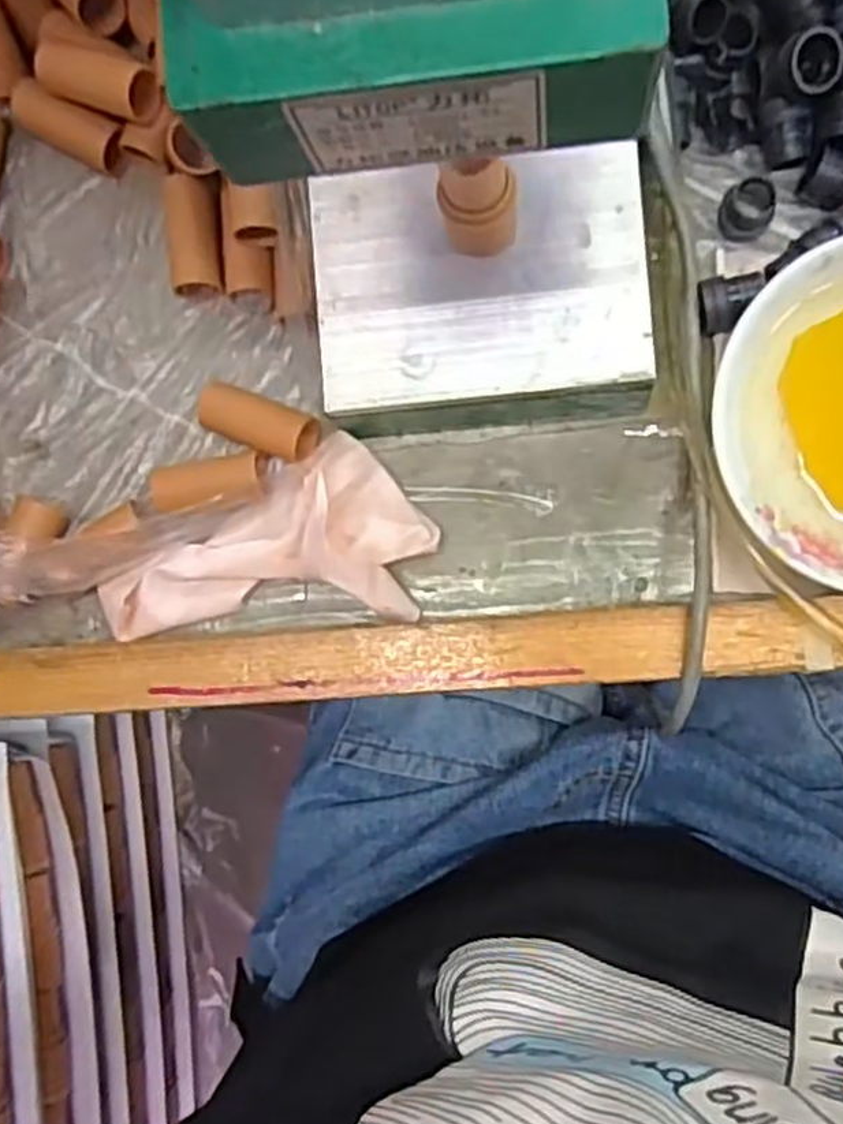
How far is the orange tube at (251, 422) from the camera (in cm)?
38.7
